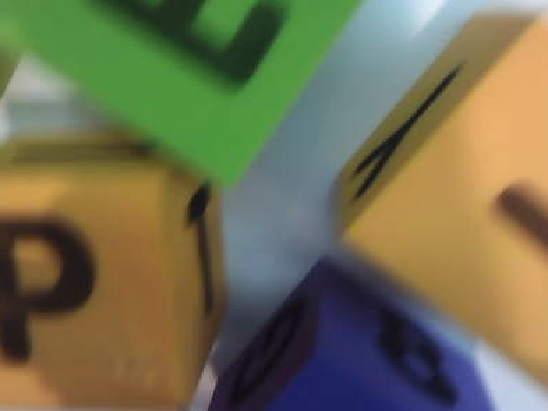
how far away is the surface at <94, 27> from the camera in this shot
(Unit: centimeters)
Its depth is about 10.3 centimeters.
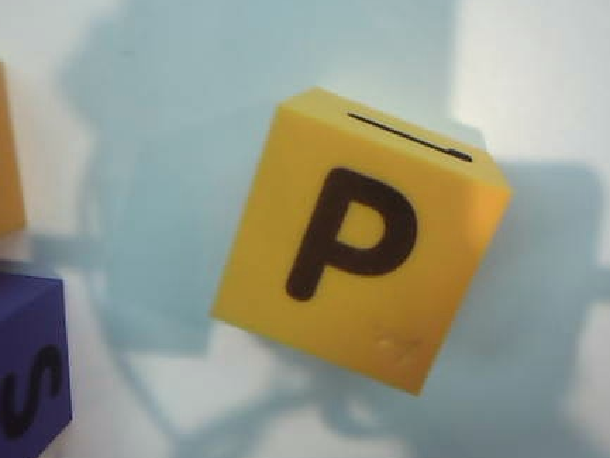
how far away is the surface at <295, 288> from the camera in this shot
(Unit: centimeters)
Its depth is about 14.0 centimeters.
